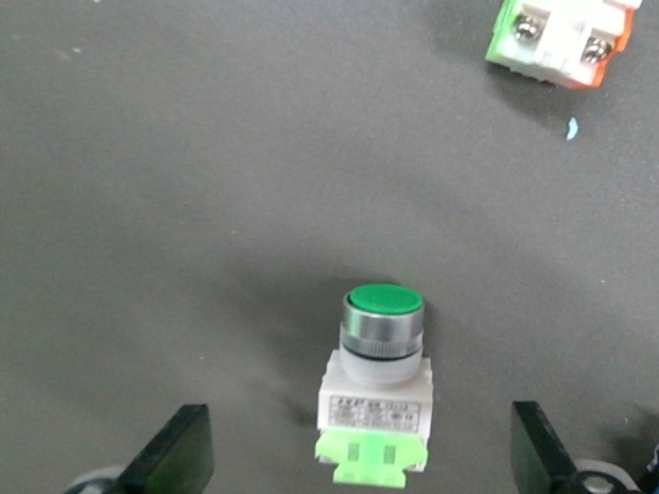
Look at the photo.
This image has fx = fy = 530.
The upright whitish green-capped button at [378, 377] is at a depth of 16.5 cm.
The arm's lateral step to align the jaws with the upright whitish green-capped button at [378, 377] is 0.5 cm to the right.
